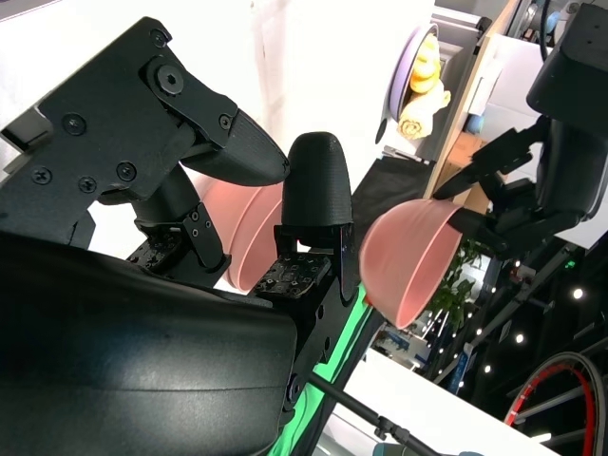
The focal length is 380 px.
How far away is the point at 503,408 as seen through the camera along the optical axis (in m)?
4.308

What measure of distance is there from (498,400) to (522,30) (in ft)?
13.011

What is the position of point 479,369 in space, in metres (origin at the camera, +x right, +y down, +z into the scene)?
(2.155, 1.728, 4.638)

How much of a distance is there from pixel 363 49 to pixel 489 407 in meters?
4.975

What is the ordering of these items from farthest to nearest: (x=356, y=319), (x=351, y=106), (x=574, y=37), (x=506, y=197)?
(x=356, y=319)
(x=351, y=106)
(x=506, y=197)
(x=574, y=37)

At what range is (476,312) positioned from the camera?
468.9cm

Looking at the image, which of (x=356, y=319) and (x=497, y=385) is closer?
(x=356, y=319)

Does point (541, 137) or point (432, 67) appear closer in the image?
point (541, 137)

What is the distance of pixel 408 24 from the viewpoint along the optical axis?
692 mm

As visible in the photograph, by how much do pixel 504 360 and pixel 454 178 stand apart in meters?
5.017

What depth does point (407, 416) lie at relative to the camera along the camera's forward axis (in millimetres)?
1953

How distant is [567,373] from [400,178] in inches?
151.78

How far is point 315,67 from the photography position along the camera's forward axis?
435mm

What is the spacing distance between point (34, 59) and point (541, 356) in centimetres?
510.4

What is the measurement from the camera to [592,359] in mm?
3408

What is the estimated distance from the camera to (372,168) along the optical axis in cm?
112.3

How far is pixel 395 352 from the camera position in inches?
191.79

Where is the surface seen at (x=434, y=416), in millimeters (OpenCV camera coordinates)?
(671, 974, 1946)

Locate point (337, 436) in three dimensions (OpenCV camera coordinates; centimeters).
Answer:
(17.8, 117.3, 211.9)

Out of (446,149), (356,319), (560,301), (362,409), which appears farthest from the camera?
(560,301)

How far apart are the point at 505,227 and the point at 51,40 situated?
32.0 cm

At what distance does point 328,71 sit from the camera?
46.9cm

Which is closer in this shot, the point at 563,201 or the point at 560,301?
the point at 563,201
